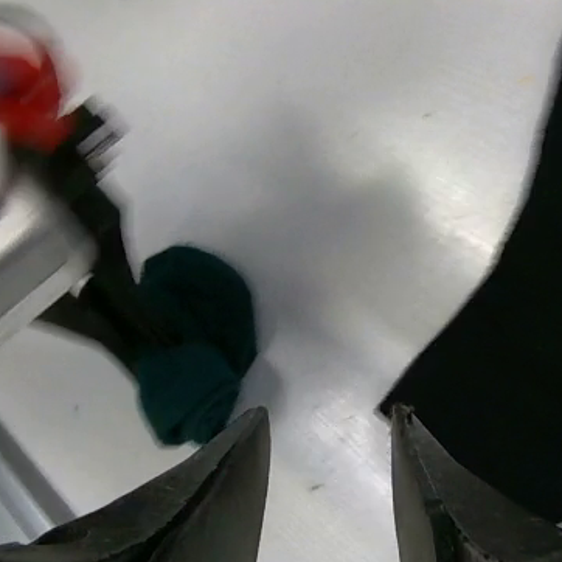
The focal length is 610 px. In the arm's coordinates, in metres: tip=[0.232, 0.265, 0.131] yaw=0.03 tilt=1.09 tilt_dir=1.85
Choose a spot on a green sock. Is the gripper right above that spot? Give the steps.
Green sock: at (190, 353)
Spot straight below the gripper: (462, 434)
Error right in the picture ≈ -0.121 m
Error up in the picture ≈ 0.039 m
Picture right, in the arm's axes = (cos(yaw), sin(yaw)) = (cos(0.03), sin(0.03)) = (1.000, 0.030)
Picture up, in the arm's axes = (-sin(yaw), cos(yaw)) = (-0.030, 1.000)
Move = error right · picture right + error up · picture up = -0.121 · (1.000, 0.030) + 0.039 · (-0.030, 1.000) = (-0.122, 0.035) m
Goal = tip + move = (0.232, 0.265) + (-0.122, 0.035) = (0.110, 0.300) m
Length of the move = √((-0.122)² + 0.035²) = 0.127 m
Lined up (within 0.02 m)? 0.127 ≥ 0.02, so no
